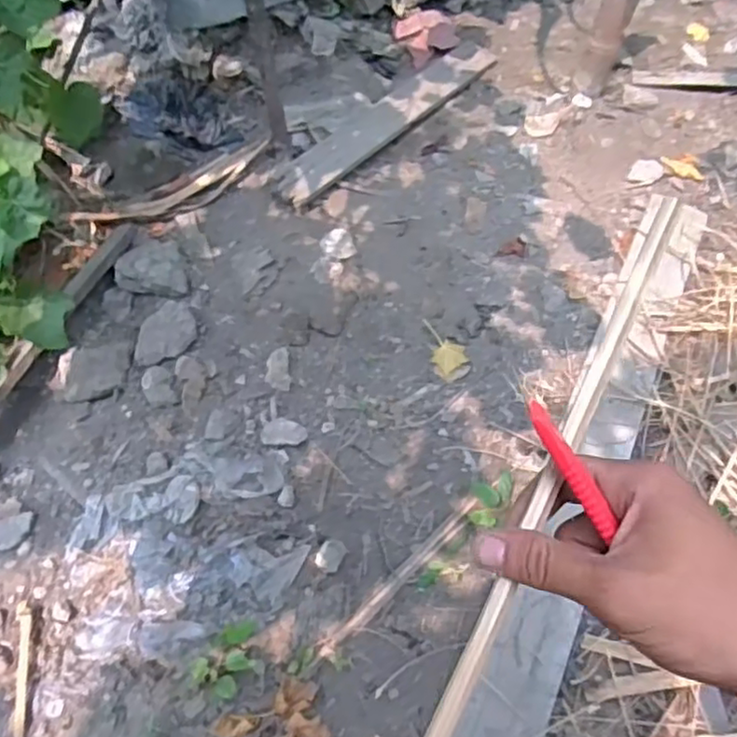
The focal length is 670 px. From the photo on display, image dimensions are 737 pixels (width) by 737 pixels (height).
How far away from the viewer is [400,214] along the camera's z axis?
47.85 inches

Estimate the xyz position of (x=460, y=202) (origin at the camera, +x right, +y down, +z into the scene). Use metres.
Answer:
(0.168, -0.303, 1.225)

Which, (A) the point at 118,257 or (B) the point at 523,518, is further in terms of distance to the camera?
(A) the point at 118,257

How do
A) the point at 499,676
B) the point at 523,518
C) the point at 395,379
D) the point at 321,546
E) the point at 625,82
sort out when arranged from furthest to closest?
1. the point at 625,82
2. the point at 395,379
3. the point at 321,546
4. the point at 499,676
5. the point at 523,518

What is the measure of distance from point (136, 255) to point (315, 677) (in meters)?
0.72

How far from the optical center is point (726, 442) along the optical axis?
36.21 inches

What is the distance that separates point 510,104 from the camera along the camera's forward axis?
1343 mm

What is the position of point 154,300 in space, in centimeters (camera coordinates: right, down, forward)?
(-36.1, -11.4, 113.0)

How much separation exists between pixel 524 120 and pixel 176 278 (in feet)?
2.42

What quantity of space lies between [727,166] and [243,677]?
1.20 metres

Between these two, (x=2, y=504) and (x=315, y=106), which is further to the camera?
(x=315, y=106)

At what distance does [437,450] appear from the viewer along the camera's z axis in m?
1.02

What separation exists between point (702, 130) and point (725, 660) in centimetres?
129.8

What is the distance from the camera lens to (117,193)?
124.5 centimetres

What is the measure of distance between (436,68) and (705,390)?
0.83 metres

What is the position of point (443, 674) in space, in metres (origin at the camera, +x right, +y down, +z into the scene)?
(0.091, 0.372, 0.814)

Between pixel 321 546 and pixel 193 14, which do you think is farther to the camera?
pixel 193 14

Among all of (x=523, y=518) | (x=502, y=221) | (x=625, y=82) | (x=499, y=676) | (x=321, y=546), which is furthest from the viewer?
(x=625, y=82)

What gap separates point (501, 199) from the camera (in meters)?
1.23

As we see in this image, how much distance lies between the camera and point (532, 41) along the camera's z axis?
1419 mm

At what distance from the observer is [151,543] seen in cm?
94.3

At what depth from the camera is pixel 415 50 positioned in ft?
4.59

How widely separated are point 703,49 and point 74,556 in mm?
1512
